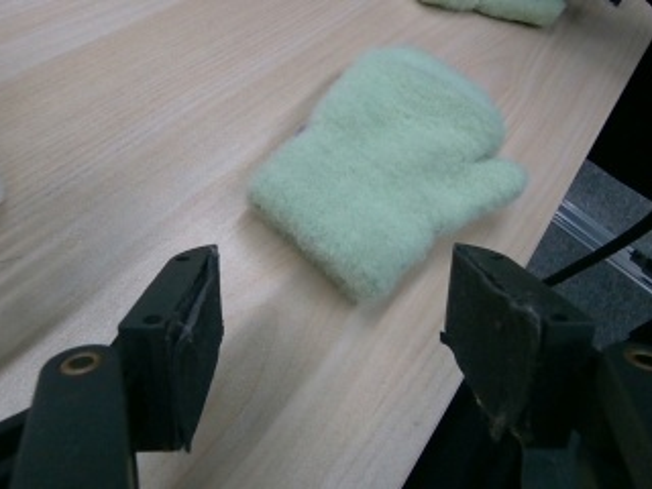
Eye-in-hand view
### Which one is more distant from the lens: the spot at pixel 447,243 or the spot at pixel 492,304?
spot at pixel 447,243

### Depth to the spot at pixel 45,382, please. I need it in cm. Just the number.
6.1

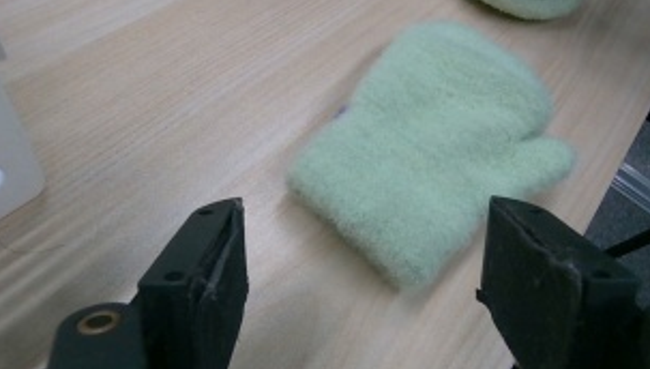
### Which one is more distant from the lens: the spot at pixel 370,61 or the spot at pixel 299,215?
spot at pixel 370,61

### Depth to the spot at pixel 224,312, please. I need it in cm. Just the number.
8.4

